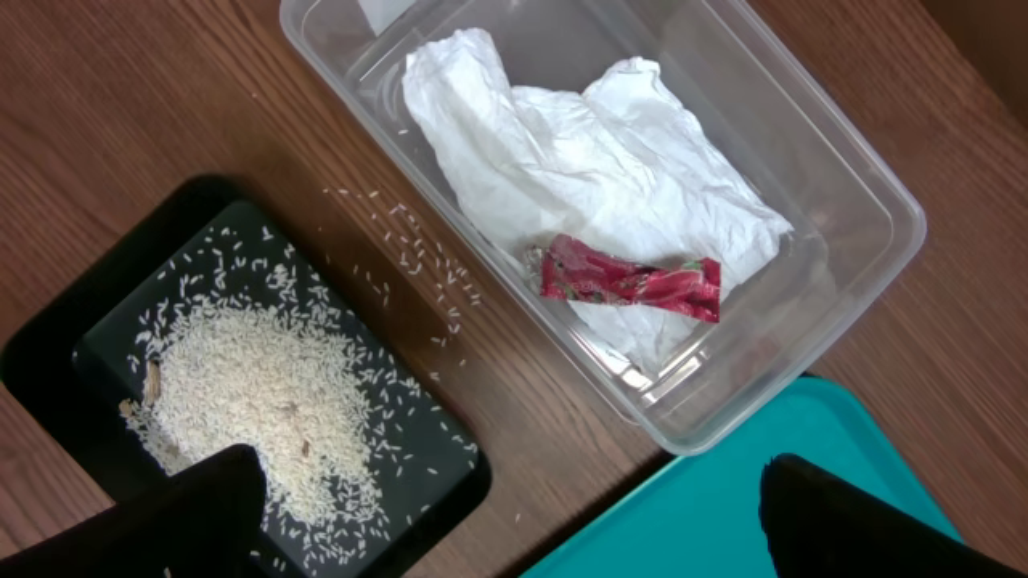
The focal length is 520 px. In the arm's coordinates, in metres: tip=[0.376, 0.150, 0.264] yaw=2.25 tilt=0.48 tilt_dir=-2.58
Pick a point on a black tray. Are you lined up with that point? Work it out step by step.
Black tray: at (97, 321)
Where the gripper would land: (489, 345)
Offset right in the picture ≈ -0.269 m
Offset up in the picture ≈ 0.013 m
Picture right, in the arm's axes = (cos(yaw), sin(yaw)) = (cos(2.25), sin(2.25)) = (-0.628, 0.778)
Picture up, in the arm's axes = (-sin(yaw), cos(yaw)) = (-0.778, -0.628)
Move = offset right · picture right + offset up · picture up = -0.269 · (-0.628, 0.778) + 0.013 · (-0.778, -0.628) = (0.159, -0.217) m
Goal = tip + move = (0.376, 0.150) + (0.159, -0.217) = (0.535, -0.067) m
Distance to move = √(0.159² + (-0.217)²) = 0.269 m
Lined up (within 0.02 m)? 0.269 ≥ 0.02, so no
